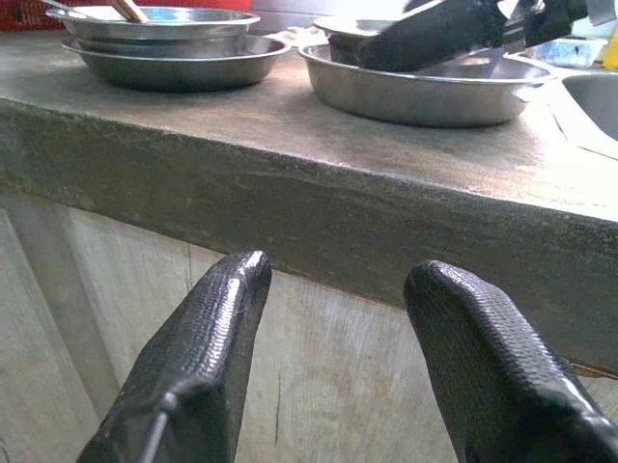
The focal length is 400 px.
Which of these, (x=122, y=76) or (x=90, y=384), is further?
(x=90, y=384)

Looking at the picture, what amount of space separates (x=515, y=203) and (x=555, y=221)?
18 mm

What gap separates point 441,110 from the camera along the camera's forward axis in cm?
23.0

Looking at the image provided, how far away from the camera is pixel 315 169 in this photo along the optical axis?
7.79 inches

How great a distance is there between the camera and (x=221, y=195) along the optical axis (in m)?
0.229

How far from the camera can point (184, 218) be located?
9.86 inches

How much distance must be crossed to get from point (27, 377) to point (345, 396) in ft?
1.057

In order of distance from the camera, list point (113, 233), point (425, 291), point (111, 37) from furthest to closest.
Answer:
point (113, 233) > point (111, 37) > point (425, 291)

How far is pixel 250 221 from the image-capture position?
0.757 ft

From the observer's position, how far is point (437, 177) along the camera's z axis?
0.609ft

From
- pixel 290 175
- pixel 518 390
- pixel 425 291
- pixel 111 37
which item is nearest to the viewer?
pixel 518 390

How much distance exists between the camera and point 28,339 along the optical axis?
383mm

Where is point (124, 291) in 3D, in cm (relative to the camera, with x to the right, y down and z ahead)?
(-18.1, 5.8, 37.7)

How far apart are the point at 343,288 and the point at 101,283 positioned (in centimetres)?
27.5

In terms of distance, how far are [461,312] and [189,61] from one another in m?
0.266

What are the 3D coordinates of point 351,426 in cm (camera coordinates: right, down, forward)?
(3.5, 16.9, 33.8)

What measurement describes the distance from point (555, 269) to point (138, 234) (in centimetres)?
28.4

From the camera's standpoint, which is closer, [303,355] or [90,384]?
[303,355]

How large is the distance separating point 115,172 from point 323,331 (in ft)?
0.589

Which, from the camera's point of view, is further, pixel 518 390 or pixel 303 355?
pixel 303 355

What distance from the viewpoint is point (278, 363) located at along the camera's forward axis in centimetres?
33.1

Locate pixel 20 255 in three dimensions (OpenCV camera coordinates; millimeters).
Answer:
(-263, 21, 353)

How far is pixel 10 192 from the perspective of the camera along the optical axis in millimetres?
314
